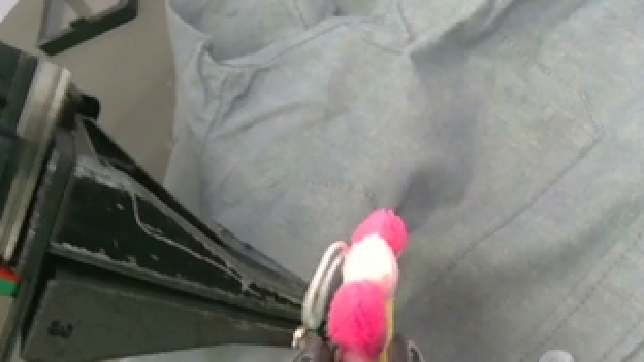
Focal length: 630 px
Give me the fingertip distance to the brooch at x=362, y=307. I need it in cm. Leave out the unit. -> 1.5
